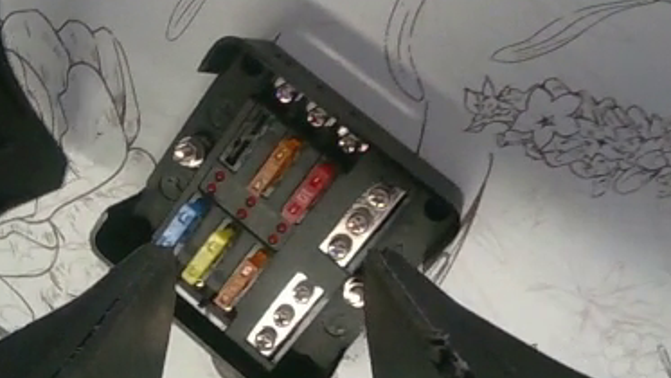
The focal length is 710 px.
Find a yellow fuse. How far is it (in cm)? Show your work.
Location: (214, 245)
Opposite edges: (188, 283), (228, 225)
Span in the image = √((228 − 188)² + (283 − 225)²) = 70 px
Actual span ≈ 2.2 cm
Distance from the camera = focal length × actual span ÷ span in the image = 710 × 2.2 ÷ 70 = 22.3 cm
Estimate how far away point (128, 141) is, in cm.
25.7
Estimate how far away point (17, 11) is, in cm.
26.2
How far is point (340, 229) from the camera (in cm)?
21.0
